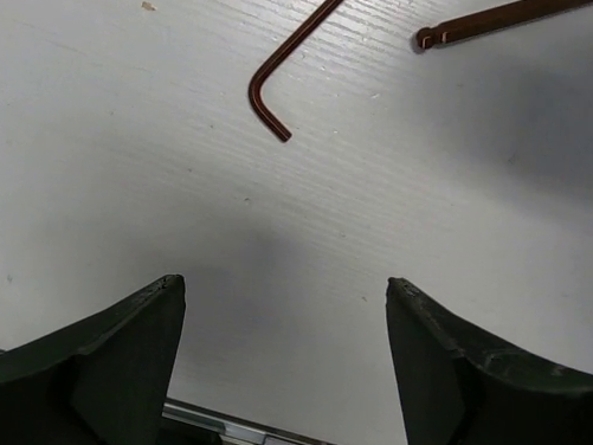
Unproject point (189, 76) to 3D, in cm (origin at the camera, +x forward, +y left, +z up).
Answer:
(23.2, 5.3, 7.2)

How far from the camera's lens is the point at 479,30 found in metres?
0.228

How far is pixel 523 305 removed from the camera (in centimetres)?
27.0

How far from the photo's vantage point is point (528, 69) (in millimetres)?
235

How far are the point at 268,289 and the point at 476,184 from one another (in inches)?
5.04

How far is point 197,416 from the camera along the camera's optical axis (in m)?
0.286

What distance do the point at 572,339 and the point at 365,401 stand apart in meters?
0.131

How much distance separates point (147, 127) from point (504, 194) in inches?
7.59

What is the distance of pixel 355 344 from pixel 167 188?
140 mm

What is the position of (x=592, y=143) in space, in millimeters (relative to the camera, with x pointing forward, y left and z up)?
(245, -158, 42)

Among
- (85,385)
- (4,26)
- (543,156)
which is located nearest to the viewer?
(85,385)

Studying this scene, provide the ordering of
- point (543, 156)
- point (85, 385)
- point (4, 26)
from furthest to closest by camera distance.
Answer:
point (543, 156), point (4, 26), point (85, 385)

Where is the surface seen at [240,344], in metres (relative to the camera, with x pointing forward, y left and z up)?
(0.272, 0.033, -0.072)

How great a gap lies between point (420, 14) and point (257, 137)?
10.0 cm

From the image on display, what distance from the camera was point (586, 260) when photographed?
10.36 inches

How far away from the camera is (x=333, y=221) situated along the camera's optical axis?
0.254m

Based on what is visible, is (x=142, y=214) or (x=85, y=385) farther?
(x=142, y=214)

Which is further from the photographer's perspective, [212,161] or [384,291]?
[384,291]

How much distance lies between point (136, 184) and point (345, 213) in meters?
0.112

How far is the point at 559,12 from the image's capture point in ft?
0.746

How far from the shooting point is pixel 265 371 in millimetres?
278

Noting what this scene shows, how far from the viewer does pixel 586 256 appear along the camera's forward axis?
0.861 ft

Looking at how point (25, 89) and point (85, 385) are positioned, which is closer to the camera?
point (85, 385)
